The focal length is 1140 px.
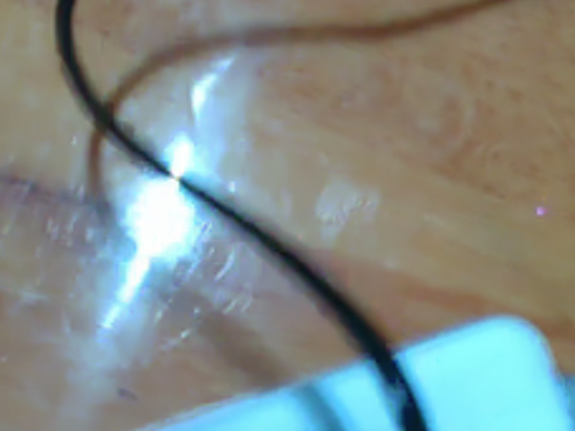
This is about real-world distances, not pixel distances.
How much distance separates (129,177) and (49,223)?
2.2 centimetres

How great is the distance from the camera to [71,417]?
0.262m

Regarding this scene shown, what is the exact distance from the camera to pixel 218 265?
270mm

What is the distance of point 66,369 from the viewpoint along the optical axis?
26.3 cm

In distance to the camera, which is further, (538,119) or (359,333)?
(538,119)

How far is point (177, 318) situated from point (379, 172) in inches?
2.35

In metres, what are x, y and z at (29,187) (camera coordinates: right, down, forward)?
(-0.062, -0.007, 0.268)

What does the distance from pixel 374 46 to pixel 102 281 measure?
8.7 cm

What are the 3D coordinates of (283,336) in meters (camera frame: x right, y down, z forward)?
(-0.001, 0.028, 0.269)

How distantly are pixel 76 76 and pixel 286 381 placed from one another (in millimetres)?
89

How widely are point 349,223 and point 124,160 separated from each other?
0.056m

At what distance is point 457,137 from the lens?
0.919 feet

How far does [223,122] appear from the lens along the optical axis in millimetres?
275

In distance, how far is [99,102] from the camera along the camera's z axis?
273mm

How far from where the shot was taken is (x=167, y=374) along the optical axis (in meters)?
0.265

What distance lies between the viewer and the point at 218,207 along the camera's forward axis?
10.71 inches

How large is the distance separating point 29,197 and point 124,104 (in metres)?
0.032

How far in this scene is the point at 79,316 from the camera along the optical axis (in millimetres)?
265

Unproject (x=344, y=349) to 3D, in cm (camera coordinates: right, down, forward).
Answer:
(1.3, 3.1, 27.0)
